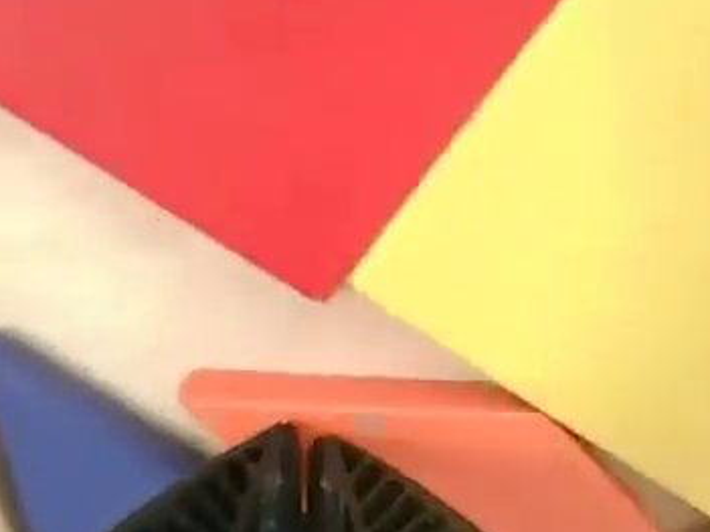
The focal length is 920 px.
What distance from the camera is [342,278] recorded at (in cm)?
11.3

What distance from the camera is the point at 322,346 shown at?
0.419 ft

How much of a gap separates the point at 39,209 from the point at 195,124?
28mm

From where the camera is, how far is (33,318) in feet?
0.409

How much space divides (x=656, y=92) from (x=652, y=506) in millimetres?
63

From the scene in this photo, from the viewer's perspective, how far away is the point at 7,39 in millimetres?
102

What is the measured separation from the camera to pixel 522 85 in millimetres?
106

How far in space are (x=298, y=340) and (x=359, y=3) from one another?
0.047 m

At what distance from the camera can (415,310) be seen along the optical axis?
116 mm

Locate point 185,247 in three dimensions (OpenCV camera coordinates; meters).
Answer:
(-0.023, -0.002, 0.122)

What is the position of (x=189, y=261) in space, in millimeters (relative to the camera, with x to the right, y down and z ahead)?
(-22, -1, 123)

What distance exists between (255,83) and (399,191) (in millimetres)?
21

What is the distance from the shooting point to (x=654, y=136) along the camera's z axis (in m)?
0.109

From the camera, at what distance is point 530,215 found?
0.112 meters
